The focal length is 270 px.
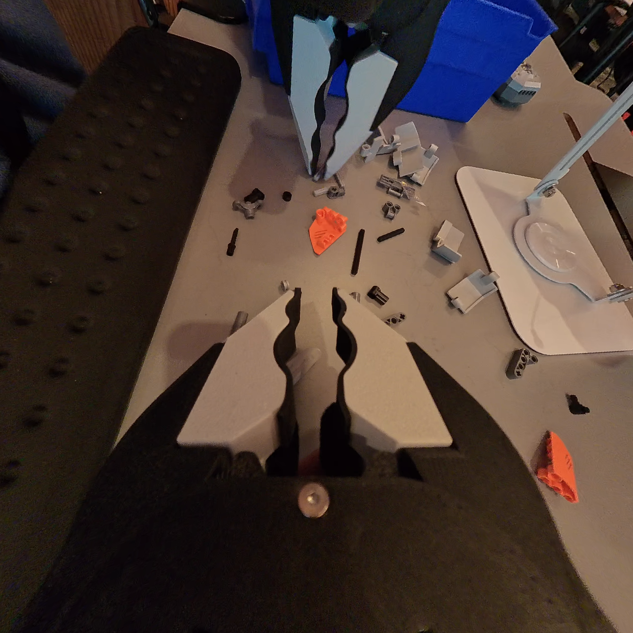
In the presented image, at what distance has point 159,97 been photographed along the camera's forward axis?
0.206 meters

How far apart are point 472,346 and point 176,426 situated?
225mm

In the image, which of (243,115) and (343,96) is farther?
(343,96)

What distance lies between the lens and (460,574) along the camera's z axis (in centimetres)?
4.1

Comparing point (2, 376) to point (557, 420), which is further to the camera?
point (557, 420)

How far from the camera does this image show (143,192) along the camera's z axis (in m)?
0.172

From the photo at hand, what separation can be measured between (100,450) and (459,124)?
19.17 inches

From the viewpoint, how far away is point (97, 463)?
4.91 inches

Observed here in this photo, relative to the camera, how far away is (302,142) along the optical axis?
8.43 inches

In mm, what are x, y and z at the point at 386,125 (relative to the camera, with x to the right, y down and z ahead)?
(82, -223, 310)

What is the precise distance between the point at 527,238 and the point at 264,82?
32.2 centimetres

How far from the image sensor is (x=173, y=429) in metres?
0.066

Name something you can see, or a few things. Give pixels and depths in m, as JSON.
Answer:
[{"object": "grey table", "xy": [274, 267], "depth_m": 0.201}, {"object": "blue bin", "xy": [462, 68], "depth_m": 0.289}]

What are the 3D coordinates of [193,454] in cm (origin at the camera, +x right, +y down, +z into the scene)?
(-2.8, 3.1, 6.0)

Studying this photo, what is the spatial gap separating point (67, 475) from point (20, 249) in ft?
0.388

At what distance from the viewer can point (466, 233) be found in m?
0.272

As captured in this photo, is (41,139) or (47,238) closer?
(47,238)

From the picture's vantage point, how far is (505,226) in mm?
289
